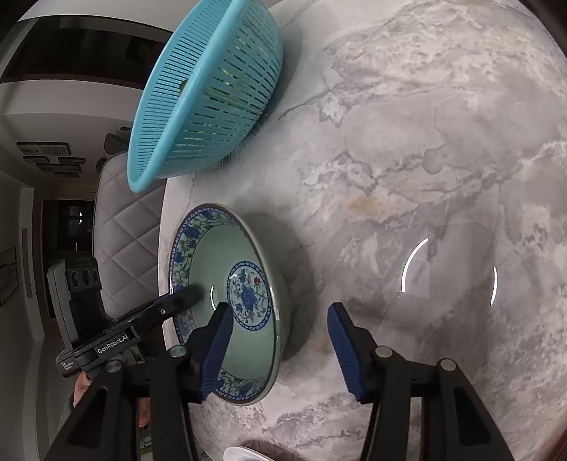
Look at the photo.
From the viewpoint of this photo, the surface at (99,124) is 122.4 cm away.
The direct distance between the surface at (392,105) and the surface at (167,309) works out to 24.1 cm.
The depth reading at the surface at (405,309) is 11.0 cm.
